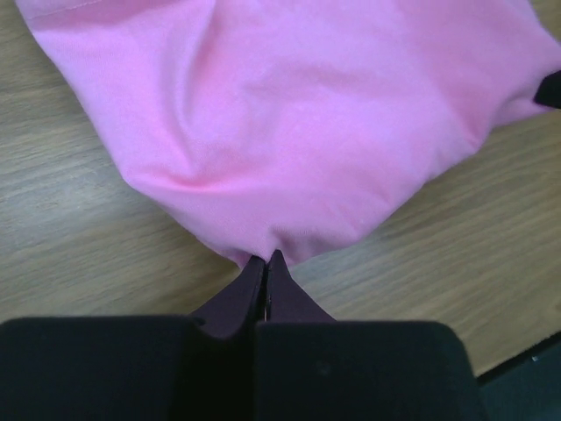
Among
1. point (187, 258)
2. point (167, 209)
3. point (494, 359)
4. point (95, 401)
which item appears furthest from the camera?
point (494, 359)

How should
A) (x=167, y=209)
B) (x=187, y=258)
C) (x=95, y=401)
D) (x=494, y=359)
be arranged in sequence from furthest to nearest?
1. (x=494, y=359)
2. (x=187, y=258)
3. (x=167, y=209)
4. (x=95, y=401)

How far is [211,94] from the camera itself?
15.7cm

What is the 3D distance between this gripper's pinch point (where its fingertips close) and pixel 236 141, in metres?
0.055

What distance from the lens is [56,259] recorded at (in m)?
0.157

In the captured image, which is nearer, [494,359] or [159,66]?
[159,66]

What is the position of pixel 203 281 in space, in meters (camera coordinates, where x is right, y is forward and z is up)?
(-0.040, 0.175, -0.034)

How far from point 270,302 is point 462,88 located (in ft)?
0.526

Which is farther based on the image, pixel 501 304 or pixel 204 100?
pixel 501 304

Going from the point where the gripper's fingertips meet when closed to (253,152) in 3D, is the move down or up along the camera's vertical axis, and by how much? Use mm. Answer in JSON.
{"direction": "up", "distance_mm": 48}

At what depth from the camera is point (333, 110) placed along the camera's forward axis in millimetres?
170

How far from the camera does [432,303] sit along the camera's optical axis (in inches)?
8.38

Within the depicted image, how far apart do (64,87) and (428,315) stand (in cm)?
23.3

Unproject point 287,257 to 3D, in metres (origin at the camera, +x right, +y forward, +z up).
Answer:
(0.002, 0.159, -0.020)

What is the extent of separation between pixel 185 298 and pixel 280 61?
126 mm

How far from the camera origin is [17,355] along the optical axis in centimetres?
3.1

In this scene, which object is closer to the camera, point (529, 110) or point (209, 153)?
point (209, 153)

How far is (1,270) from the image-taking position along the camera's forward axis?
0.151 meters

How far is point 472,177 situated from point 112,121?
208 millimetres

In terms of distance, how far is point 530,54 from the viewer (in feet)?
0.563

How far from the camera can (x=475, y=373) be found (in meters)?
0.224

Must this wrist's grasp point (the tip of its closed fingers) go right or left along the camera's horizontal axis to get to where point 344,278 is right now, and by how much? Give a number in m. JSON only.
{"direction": "right", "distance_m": 0.042}

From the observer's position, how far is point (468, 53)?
0.590 ft

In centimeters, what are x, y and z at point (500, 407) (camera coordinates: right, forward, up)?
(14.8, 23.1, -13.1)

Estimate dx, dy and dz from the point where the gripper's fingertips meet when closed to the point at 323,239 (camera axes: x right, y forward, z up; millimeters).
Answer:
(25, 9, 7)

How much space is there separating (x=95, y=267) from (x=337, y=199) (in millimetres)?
119

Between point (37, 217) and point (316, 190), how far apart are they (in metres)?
0.128
